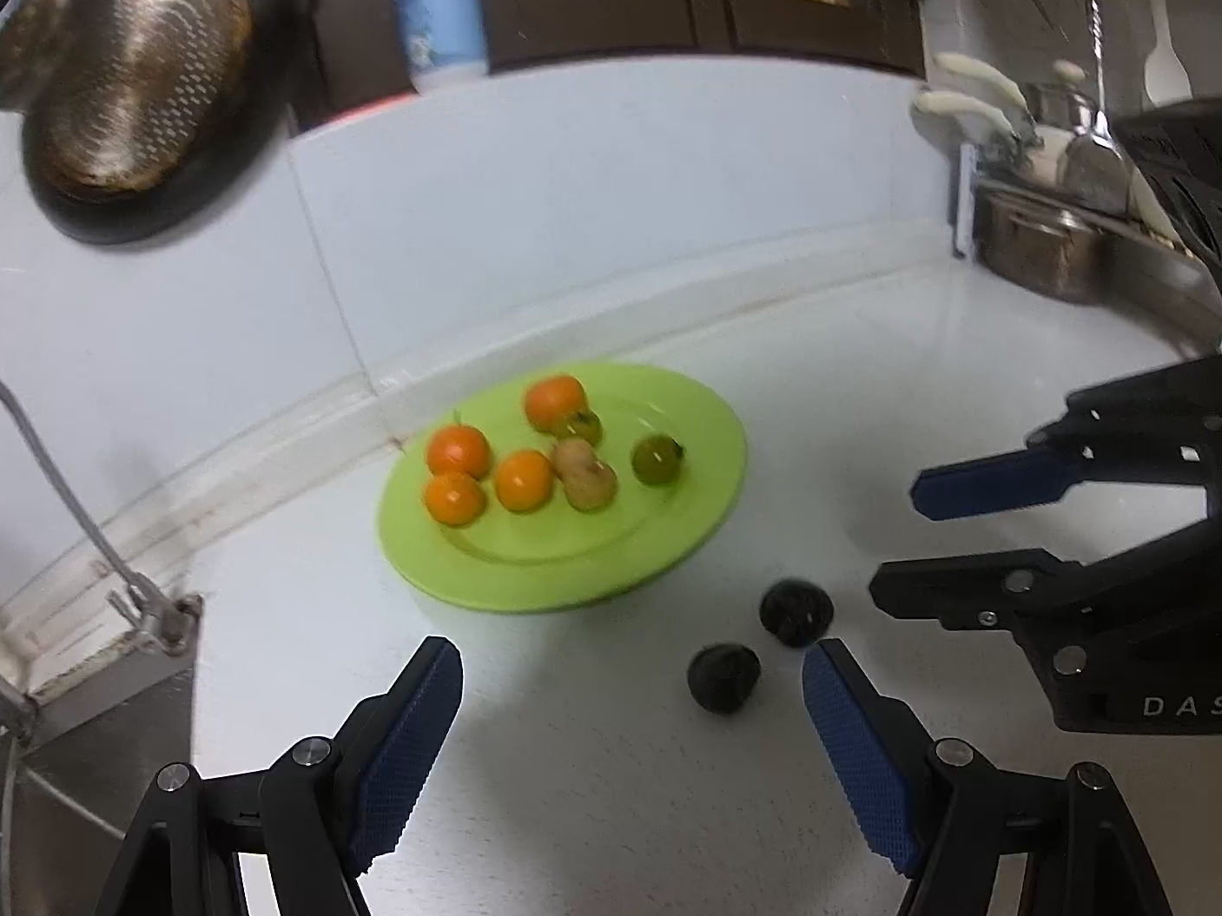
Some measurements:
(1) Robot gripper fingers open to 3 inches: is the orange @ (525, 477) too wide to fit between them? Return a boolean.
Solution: false
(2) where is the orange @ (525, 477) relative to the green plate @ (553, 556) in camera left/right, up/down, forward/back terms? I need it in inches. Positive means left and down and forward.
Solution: [0.7, -1.6, 0.6]
